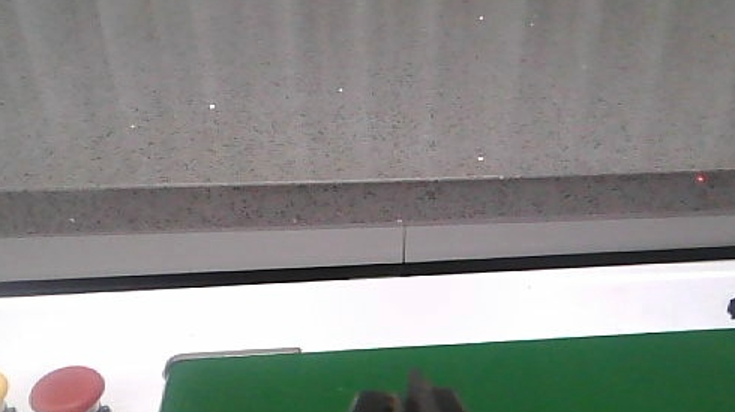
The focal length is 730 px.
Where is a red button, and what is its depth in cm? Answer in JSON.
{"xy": [69, 391], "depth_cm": 40.8}
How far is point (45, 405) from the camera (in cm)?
40.0
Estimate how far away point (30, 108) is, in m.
0.665
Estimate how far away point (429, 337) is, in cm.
56.5
